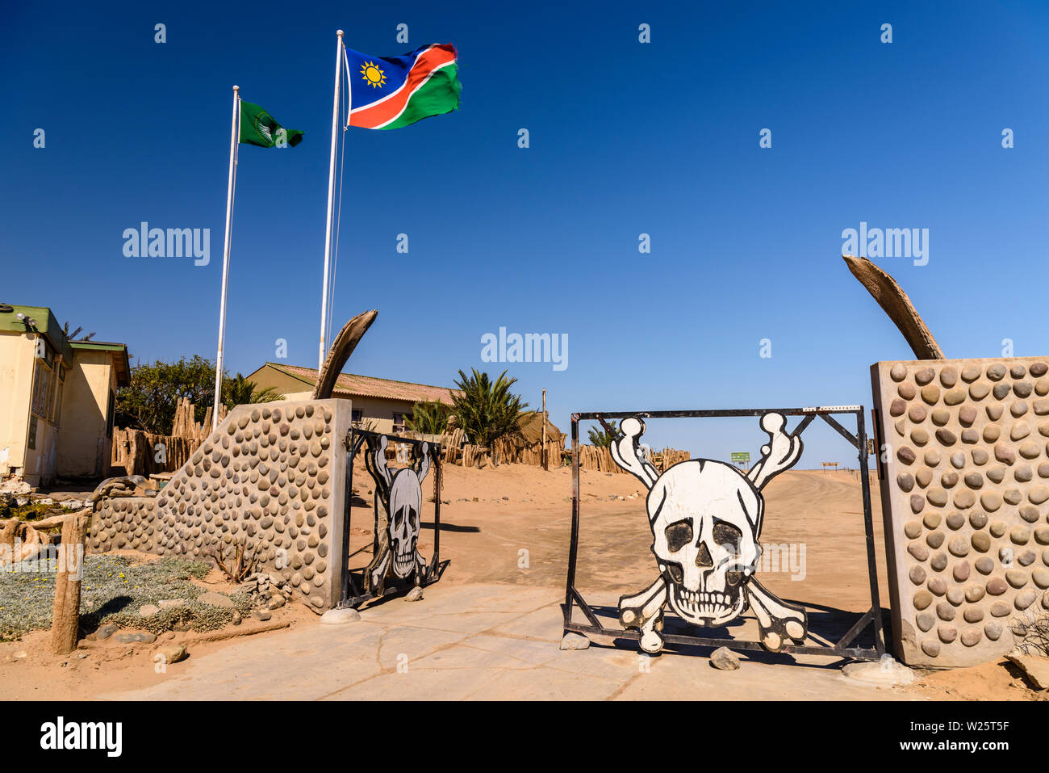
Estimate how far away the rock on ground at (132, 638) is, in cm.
555.1
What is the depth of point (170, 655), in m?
5.27
